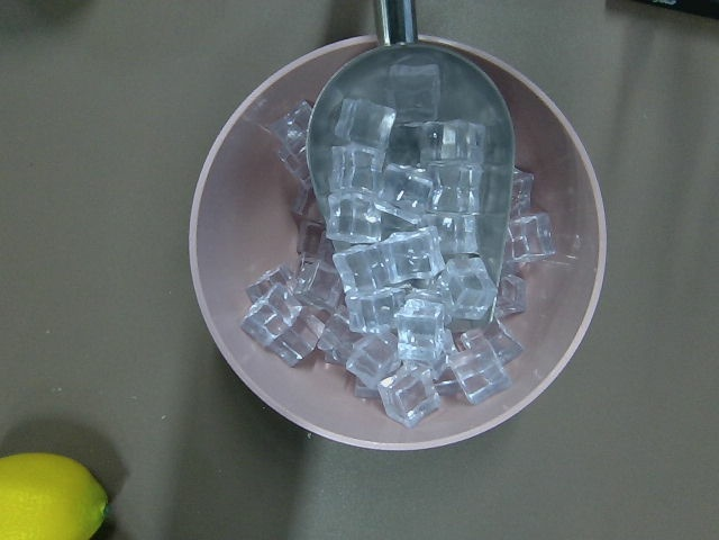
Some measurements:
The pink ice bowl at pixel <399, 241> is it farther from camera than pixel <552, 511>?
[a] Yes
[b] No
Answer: [b] No
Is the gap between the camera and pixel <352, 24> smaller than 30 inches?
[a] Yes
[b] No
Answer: [a] Yes
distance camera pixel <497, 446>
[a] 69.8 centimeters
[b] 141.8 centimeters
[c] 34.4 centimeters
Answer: [c] 34.4 centimeters
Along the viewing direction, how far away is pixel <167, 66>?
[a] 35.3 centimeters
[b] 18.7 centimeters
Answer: [a] 35.3 centimeters
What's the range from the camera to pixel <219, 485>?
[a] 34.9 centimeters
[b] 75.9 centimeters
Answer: [a] 34.9 centimeters
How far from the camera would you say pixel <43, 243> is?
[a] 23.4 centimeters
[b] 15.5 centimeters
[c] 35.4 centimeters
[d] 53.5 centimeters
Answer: [c] 35.4 centimeters
